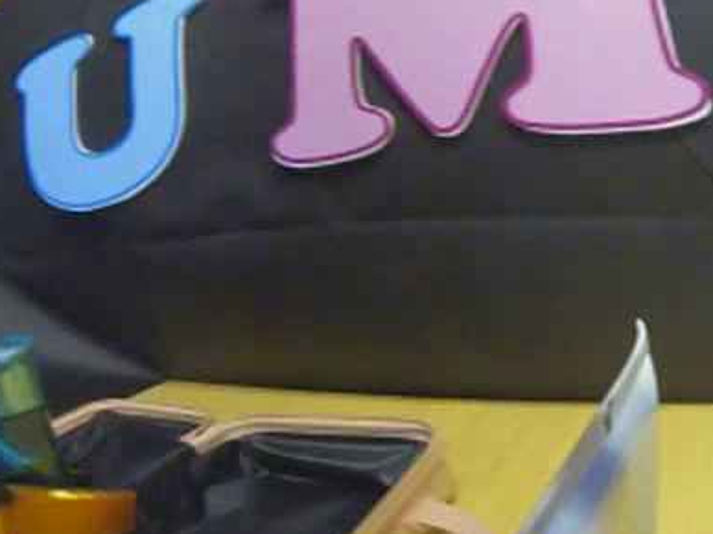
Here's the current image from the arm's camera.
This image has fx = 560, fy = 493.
| the surface at x=301, y=275 depth from viewpoint | 57.7 centimeters |
| depth at the surface at x=299, y=78 | 49.0 centimeters |
| camera range to the surface at x=409, y=398 | 58.0 centimeters |
| farther from viewpoint the surface at x=192, y=297 vs the surface at x=332, y=199 | the surface at x=192, y=297 |
| the surface at x=616, y=135 distance from lens | 38.0 centimeters |
| distance between the surface at x=286, y=275 and the surface at x=192, y=297 | 16.7 centimeters |
| the surface at x=286, y=275 depth estimate | 58.6 centimeters |
